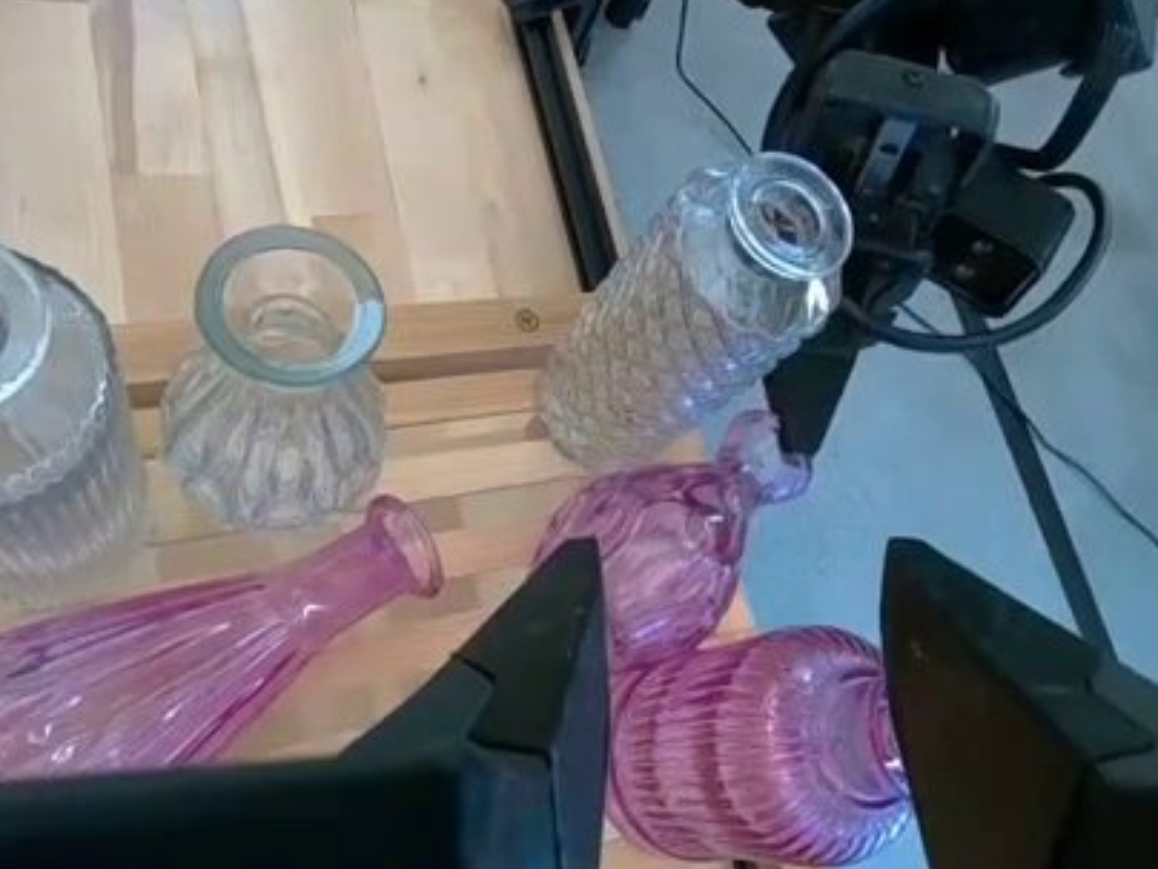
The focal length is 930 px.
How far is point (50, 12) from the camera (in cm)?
48.3
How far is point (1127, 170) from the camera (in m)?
2.33
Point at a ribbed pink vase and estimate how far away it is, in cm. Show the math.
Position in the image: (758, 778)
Endpoints: (759, 638), (759, 858)
Span in pixels = 858 - 638 = 220 px
Real span ≈ 5.4 cm
Depth = focal length · real span / span in pixels = 930 · 5.4 / 220 = 22.8 cm
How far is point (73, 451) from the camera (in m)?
0.17
